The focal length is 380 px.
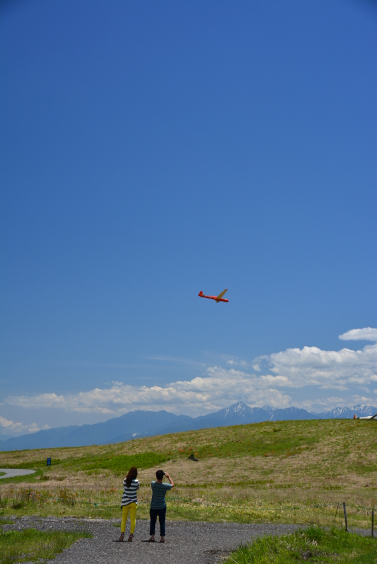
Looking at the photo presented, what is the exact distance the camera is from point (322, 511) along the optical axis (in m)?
22.3

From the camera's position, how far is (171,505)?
2311 centimetres

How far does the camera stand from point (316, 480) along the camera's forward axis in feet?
129

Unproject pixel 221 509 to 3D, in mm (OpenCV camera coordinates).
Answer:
(1965, 13398, 22234)

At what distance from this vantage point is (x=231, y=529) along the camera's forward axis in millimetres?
17750

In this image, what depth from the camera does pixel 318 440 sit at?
53.5 m

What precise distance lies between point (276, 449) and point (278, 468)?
28.1 ft

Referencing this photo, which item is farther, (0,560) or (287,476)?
(287,476)

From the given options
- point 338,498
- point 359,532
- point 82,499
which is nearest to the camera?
point 359,532

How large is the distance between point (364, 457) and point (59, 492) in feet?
118

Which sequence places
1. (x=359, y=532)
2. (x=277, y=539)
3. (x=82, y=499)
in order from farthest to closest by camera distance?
(x=82, y=499) → (x=359, y=532) → (x=277, y=539)

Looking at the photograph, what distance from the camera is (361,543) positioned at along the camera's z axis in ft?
48.3

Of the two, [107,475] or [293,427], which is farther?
[293,427]

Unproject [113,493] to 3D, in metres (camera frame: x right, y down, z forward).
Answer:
(-5.79, 16.26, 29.03)

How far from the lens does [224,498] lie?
26.7m

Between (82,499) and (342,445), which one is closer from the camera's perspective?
(82,499)

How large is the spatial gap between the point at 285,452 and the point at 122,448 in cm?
2928

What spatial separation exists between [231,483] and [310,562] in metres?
29.1

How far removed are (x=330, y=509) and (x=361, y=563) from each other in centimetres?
1269

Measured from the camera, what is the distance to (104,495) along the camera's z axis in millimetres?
27328

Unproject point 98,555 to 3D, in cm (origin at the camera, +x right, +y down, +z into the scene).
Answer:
(-289, 883, 1217)

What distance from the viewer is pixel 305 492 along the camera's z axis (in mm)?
32469

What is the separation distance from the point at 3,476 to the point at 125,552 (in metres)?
39.8
